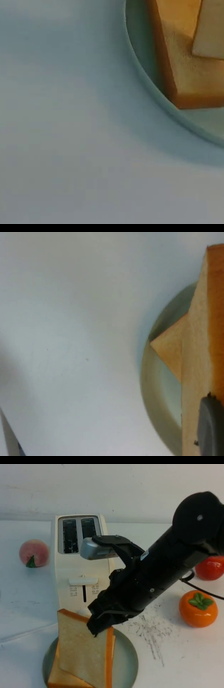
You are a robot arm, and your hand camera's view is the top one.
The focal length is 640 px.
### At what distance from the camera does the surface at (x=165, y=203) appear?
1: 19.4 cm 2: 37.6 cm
2

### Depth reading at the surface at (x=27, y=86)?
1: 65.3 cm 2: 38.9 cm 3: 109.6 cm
2

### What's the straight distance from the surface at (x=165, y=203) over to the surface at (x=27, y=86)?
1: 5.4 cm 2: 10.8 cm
2

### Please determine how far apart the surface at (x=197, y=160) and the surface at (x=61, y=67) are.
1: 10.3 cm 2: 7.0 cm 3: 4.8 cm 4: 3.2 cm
1

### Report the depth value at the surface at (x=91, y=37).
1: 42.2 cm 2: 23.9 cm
1

